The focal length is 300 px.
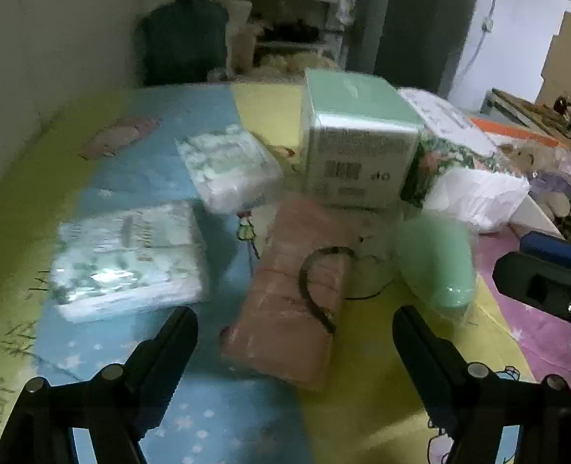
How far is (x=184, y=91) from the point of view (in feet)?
1.06

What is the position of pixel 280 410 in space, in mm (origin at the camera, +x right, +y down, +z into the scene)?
(-3, 72, 106)

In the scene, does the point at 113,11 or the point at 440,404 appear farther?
the point at 113,11

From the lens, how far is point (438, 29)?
1474 millimetres

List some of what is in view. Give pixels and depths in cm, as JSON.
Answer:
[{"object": "pink towel roll", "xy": [296, 295], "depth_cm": 12.3}]

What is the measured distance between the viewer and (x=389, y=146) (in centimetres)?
15.8

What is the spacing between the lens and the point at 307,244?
141 millimetres

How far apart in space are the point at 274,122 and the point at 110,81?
0.47 meters

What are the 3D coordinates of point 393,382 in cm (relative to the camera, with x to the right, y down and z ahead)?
(4.7, 6.8, 11.6)

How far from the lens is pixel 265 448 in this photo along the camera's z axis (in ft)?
0.31

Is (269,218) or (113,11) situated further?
(113,11)

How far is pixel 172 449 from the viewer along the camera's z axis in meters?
0.09

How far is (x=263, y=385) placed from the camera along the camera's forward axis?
0.370 ft

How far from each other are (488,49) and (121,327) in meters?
2.30

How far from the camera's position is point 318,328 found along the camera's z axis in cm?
11.6

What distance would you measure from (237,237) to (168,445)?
0.11 m

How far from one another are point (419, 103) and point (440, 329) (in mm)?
166

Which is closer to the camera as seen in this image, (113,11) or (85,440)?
(85,440)
